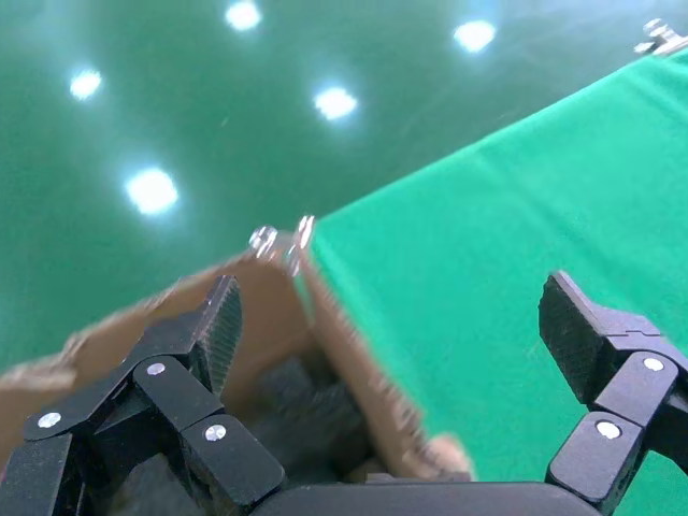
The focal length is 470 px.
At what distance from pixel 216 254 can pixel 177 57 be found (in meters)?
0.317

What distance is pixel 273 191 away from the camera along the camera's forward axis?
0.542 metres

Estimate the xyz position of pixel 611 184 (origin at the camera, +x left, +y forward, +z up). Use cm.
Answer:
(-30.8, 52.7, 8.5)

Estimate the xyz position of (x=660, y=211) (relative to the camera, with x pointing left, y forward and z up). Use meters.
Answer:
(-0.354, 0.507, 0.052)

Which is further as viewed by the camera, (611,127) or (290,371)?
(611,127)

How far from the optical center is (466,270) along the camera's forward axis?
19.13 inches

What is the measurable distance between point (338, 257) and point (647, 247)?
13.06 inches

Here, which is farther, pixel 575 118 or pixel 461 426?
pixel 575 118

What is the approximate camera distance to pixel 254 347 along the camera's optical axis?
404mm

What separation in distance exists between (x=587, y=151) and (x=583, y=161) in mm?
18

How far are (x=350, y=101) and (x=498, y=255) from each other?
27.3 centimetres

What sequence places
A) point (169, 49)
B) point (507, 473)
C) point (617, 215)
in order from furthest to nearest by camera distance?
point (169, 49)
point (617, 215)
point (507, 473)

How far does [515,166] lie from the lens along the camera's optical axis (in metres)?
0.544

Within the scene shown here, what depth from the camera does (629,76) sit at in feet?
1.977

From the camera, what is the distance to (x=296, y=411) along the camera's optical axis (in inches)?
16.20

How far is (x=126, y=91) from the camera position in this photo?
621 millimetres

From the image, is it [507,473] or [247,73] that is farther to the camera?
[247,73]

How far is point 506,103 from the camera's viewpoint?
23.27 inches

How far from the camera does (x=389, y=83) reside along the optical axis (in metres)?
0.614

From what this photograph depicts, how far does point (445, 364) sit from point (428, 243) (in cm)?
13.2

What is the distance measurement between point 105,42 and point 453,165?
0.514m

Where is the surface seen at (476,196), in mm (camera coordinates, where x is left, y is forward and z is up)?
(-151, 528, 70)

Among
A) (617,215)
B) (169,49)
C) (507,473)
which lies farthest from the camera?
(169,49)
